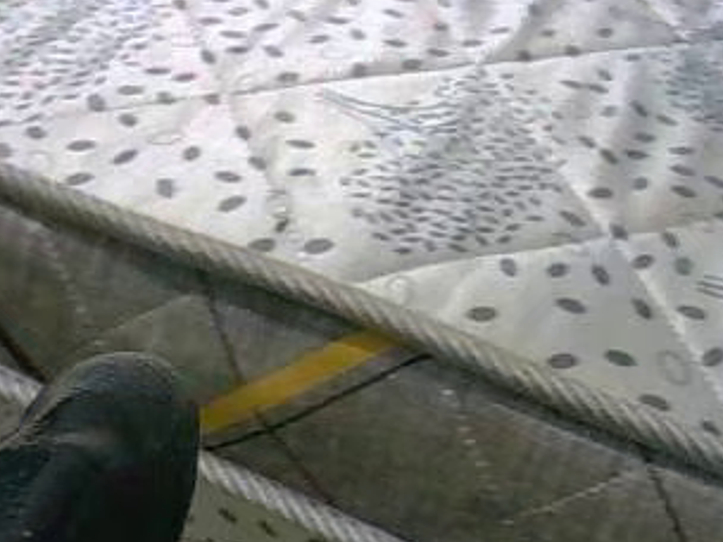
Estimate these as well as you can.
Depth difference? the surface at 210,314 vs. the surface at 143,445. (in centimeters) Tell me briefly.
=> The surface at 210,314 sits 20.9 cm further back.
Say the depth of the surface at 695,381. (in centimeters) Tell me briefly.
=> Its depth is about 26.9 cm.
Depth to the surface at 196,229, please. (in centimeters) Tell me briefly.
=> The camera is 29.8 cm from the surface at 196,229.
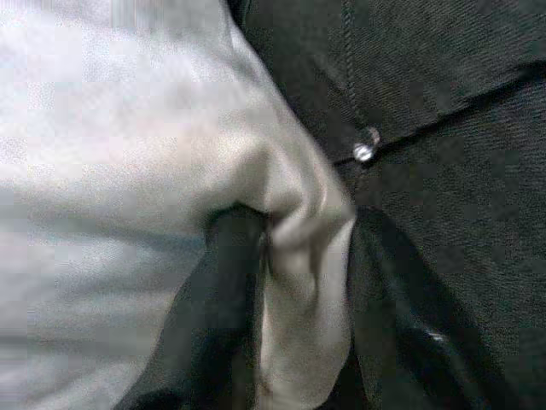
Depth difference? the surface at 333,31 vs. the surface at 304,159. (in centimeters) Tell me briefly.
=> The surface at 333,31 sits 6.7 cm further back.
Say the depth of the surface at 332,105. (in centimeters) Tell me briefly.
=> Its depth is about 16.7 cm.
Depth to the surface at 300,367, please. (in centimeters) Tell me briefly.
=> The camera is 10.5 cm from the surface at 300,367.
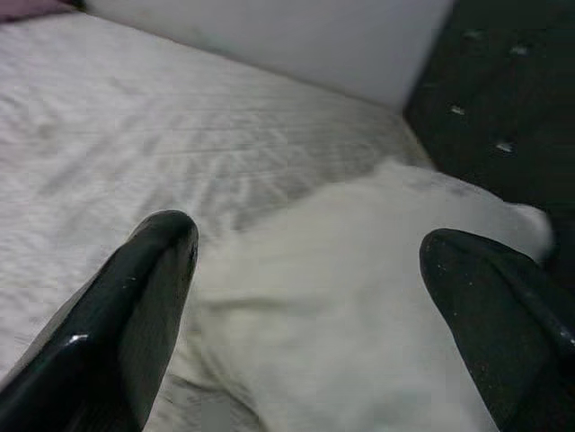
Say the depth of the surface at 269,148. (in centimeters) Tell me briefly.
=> Its depth is about 86.0 cm.
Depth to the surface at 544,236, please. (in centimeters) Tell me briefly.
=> The camera is 60.4 cm from the surface at 544,236.
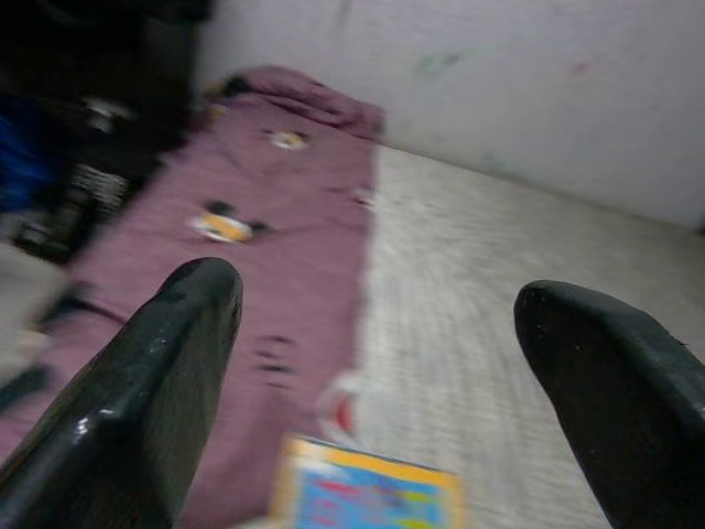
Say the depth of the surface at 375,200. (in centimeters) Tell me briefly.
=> Its depth is about 106.2 cm.
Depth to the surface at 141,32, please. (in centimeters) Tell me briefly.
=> The camera is 94.1 cm from the surface at 141,32.
